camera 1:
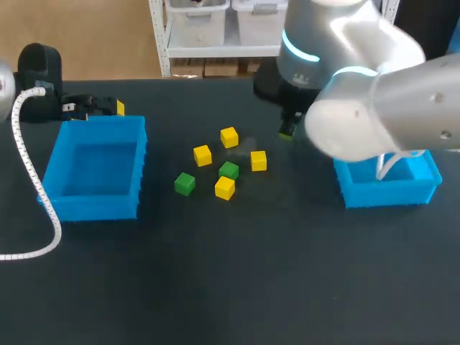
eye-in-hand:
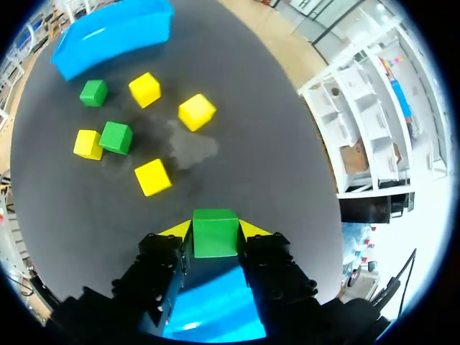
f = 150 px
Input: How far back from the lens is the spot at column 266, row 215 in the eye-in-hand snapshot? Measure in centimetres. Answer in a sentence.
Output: By my estimate, the spot at column 266, row 215 in the eye-in-hand snapshot is 20.1 centimeters from the camera.
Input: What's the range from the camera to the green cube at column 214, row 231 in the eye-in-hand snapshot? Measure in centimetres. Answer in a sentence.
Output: From the lens, the green cube at column 214, row 231 in the eye-in-hand snapshot is about 9.4 centimeters away.
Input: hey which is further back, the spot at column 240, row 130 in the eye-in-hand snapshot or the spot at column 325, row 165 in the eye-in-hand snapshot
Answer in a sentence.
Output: Depth comparison of the spot at column 240, row 130 in the eye-in-hand snapshot and the spot at column 325, row 165 in the eye-in-hand snapshot: the farther is the spot at column 325, row 165 in the eye-in-hand snapshot.
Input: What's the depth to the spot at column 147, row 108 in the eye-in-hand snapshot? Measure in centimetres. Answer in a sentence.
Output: Looking through the camera, the spot at column 147, row 108 in the eye-in-hand snapshot is about 17.8 centimeters away.
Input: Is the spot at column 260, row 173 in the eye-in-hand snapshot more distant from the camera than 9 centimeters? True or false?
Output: true
